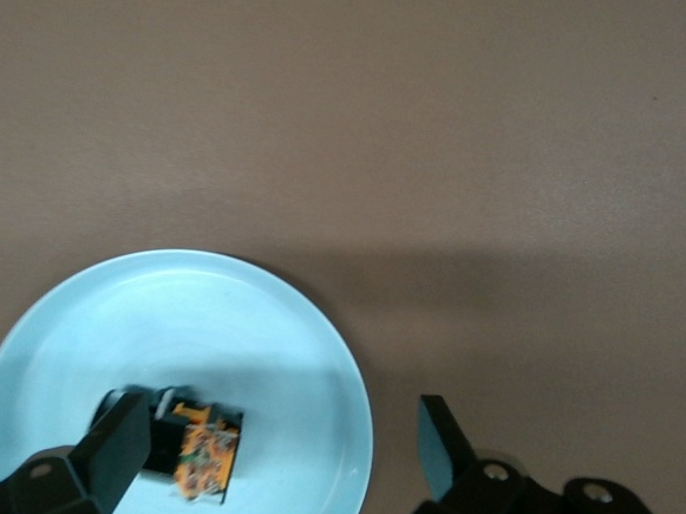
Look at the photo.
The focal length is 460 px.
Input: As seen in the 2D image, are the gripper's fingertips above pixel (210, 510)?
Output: Yes
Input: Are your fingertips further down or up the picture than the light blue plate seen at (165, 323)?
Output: Down
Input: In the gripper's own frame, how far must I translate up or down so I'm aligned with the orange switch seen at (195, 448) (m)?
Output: 0.033 meters down
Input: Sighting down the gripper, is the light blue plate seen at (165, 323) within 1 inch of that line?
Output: No
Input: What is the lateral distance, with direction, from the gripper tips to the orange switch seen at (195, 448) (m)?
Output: 0.043 meters left
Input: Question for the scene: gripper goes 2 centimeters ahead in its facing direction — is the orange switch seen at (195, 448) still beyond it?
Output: Yes
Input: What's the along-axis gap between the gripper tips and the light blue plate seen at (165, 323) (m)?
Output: 0.067 meters
